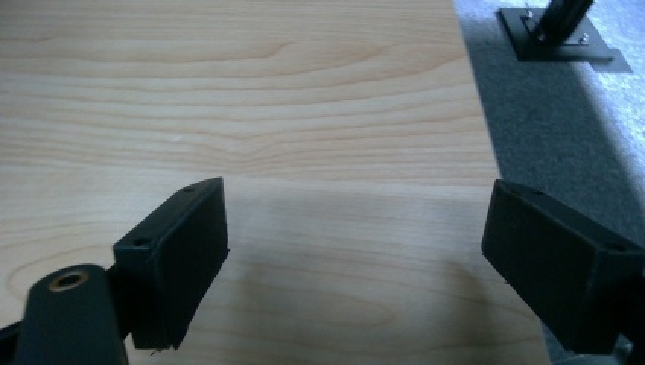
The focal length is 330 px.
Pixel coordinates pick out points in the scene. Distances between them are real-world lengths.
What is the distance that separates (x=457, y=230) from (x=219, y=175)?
0.090 metres

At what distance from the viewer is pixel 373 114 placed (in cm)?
14.4

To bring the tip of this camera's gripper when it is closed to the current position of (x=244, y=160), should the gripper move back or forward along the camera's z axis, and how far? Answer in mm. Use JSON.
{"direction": "forward", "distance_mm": 21}

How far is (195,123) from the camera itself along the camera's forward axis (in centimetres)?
14.5

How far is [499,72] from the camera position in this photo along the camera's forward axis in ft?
3.512

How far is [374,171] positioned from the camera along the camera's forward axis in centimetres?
12.8

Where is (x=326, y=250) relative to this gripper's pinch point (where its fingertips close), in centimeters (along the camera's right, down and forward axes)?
(-0.7, 1.6, -0.1)

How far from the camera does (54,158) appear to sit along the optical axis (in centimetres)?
13.7

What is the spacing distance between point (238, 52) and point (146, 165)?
76 mm

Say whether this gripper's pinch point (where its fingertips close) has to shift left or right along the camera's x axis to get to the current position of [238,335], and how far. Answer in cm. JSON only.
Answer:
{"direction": "left", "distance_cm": 3.4}

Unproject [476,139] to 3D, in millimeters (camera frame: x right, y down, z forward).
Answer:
(63, -18, 135)

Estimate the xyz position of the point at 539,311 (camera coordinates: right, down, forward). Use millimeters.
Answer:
(50, 29, 75)

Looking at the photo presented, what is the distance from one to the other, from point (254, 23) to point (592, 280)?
7.30 inches

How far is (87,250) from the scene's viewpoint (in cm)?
11.4

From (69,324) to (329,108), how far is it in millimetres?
119

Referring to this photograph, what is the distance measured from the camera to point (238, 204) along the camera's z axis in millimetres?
122

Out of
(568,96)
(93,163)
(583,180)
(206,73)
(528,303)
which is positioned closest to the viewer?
(528,303)

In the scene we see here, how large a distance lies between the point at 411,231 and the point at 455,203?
0.021m

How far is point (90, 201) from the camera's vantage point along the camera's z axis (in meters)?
0.125

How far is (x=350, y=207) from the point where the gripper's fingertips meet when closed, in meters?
0.008

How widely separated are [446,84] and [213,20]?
133 millimetres

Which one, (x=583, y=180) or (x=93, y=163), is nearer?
(x=93, y=163)

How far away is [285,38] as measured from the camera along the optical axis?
0.176 metres

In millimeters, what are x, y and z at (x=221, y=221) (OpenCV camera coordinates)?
(-28, 11, 91)

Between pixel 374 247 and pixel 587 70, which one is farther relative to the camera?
pixel 587 70

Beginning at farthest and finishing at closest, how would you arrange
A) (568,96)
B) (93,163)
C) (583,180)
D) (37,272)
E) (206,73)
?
1. (568,96)
2. (583,180)
3. (206,73)
4. (93,163)
5. (37,272)

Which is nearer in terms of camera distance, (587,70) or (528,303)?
(528,303)
